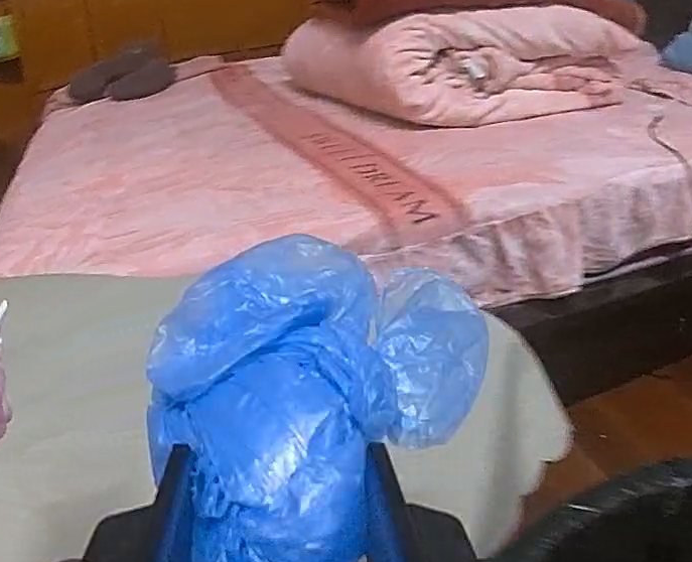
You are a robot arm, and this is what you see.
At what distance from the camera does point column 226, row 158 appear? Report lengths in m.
1.104 m
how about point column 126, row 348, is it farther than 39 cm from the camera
Yes
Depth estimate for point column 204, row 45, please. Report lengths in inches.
121.5 in
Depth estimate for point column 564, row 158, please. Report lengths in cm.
101.8 cm
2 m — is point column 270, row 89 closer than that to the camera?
Yes
